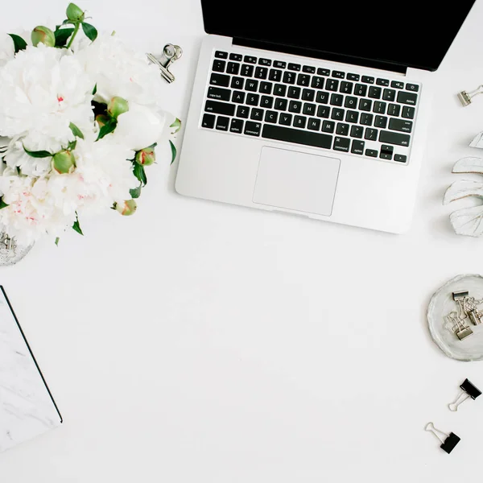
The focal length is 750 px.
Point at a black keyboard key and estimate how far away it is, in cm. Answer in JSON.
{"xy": [297, 136], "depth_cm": 98.0}
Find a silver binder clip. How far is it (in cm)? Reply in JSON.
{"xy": [167, 60], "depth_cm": 99.6}
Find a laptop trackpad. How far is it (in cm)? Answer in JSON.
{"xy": [296, 180], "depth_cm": 98.8}
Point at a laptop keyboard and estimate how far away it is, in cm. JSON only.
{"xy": [310, 105], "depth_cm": 97.8}
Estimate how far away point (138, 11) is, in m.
1.005
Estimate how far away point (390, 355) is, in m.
1.008
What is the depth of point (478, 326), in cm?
99.6
